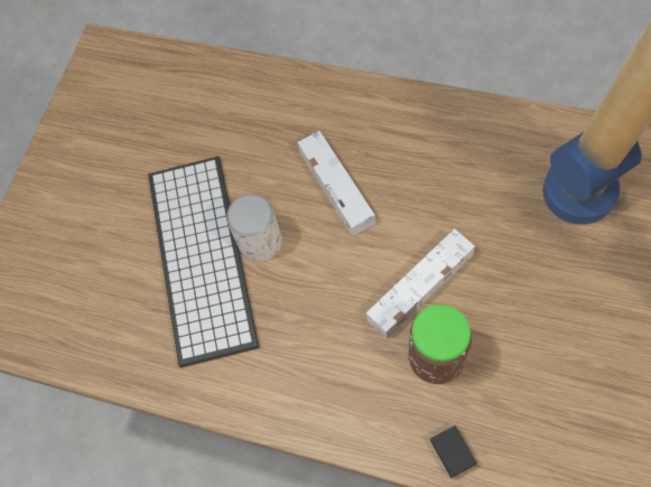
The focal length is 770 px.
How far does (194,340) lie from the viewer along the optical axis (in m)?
1.212

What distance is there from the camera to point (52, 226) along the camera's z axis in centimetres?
133.4

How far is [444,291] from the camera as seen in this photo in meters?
1.229

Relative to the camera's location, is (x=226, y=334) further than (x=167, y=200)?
No

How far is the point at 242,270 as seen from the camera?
1.258 meters

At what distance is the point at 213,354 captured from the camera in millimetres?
1204

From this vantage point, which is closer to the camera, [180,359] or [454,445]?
[454,445]

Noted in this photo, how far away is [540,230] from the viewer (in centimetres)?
125.7

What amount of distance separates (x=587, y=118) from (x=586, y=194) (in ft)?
0.779

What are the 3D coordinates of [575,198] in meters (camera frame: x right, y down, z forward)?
(0.396, -0.071, 1.230)

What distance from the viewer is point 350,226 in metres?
1.255

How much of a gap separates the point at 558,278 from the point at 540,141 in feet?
0.818

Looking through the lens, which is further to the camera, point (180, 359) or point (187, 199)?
point (187, 199)

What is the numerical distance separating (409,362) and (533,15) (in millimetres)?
1770

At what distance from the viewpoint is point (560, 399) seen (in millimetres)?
1148

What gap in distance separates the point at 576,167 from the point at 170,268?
0.655 metres

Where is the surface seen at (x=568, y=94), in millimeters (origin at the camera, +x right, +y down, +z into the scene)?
(763, -468, 2433)
